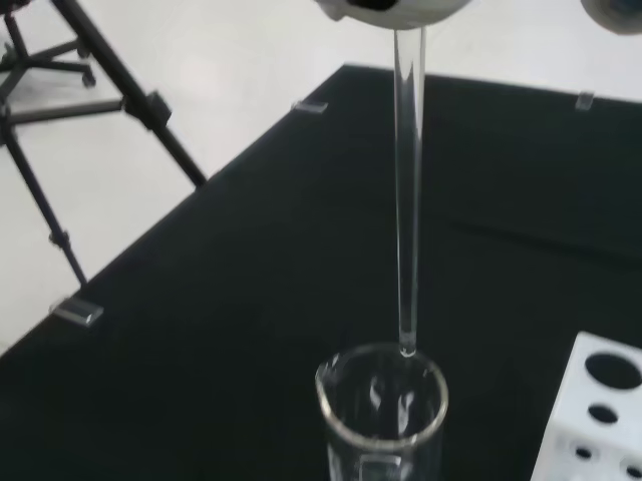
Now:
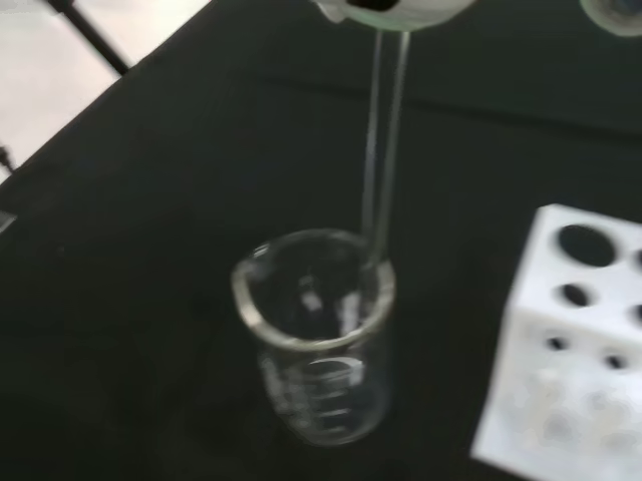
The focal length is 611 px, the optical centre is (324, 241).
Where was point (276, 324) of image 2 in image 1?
[345, 422]
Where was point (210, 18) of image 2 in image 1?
[275, 138]
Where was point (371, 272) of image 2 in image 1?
[428, 383]
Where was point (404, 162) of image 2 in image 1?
[448, 278]
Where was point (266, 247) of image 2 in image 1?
[337, 356]
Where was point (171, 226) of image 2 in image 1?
[241, 325]
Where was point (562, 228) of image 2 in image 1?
[592, 355]
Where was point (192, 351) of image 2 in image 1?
[259, 441]
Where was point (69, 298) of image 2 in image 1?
[152, 385]
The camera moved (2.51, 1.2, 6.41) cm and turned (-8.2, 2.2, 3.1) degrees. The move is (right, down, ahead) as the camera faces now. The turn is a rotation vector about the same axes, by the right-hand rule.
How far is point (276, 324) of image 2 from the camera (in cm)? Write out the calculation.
Match in image 1: (345, 422)
Lens distortion: small
With the camera's turn undone = (345, 422) rotated by (8.2, -2.2, -3.1) degrees = (328, 329)
Parallax in x = 328 - 276 = 52 px
Pixels from centre = 328 - 324 = 4 px
Depth = (focal length · move right - pixels from centre · move ahead) / parallax = (611 · 2.51 - 4 · 6.41) / 52 = (1533.61 - 25.64) / 52 = 1507.97 / 52 = 29.0 cm
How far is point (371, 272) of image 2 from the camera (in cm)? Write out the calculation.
Match in image 1: (428, 383)
Lens distortion: small
With the camera's turn undone = (428, 383) rotated by (8.2, -2.2, -3.1) degrees = (407, 288)
Parallax in x = 407 - 371 = 36 px
Pixels from centre = 407 - 324 = 83 px
Depth = (focal length · move right - pixels from centre · move ahead) / parallax = (611 · 2.51 - 83 · 6.41) / 36 = (1533.61 - 532.03) / 36 = 1001.58 / 36 = 27.8 cm
